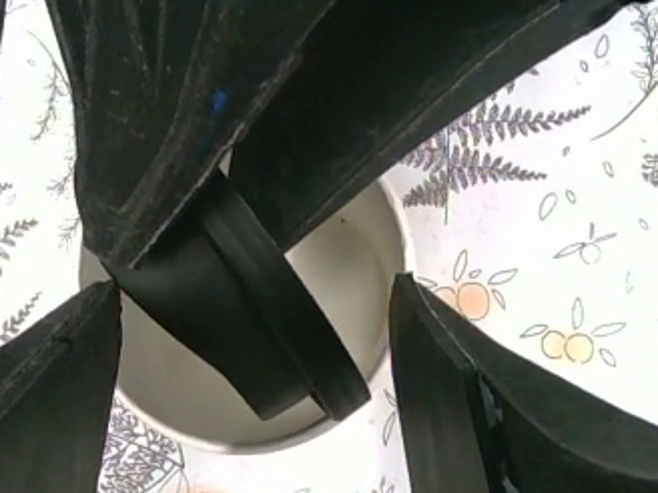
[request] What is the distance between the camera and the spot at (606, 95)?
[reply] 27.7 centimeters.
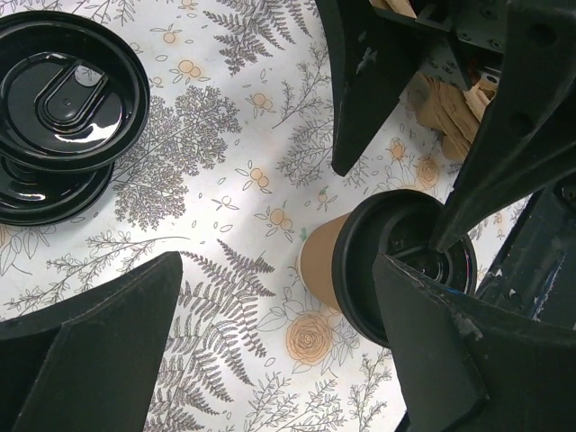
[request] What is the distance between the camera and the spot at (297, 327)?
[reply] 27.4 centimeters.
